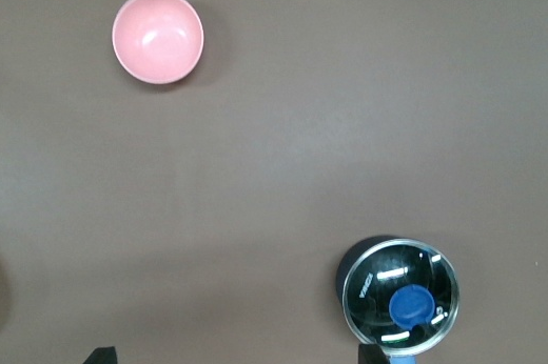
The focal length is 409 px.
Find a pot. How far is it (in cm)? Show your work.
Position in the image: (399, 294)
Endpoints: (338, 295), (459, 295)
Size in the image = 459 − 338 = 121 px
True size ≈ 17.3 cm
Distance from the camera = focal length × true size ÷ size in the image = 409 × 17.3 ÷ 121 = 58.5 cm
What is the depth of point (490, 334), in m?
0.68
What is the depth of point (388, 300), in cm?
58.2
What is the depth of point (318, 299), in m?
0.68
